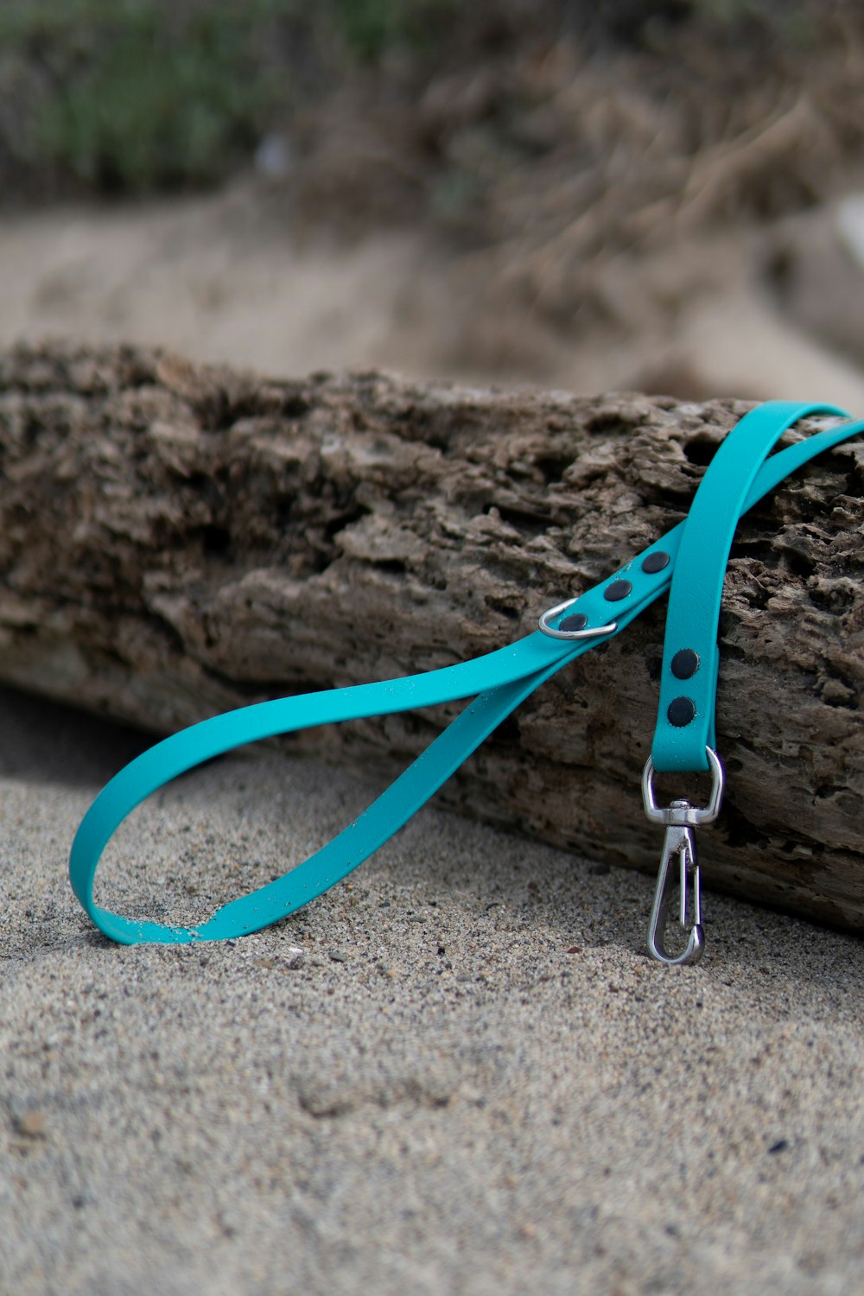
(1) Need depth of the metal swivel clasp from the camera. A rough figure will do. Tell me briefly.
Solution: Close to 48 centimetres.
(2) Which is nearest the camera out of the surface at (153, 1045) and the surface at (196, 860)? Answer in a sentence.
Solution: I'd say the surface at (153, 1045).
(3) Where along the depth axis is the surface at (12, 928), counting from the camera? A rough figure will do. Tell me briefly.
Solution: Close to 50 centimetres.
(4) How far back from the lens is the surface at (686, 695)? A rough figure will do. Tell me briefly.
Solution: About 48 centimetres.
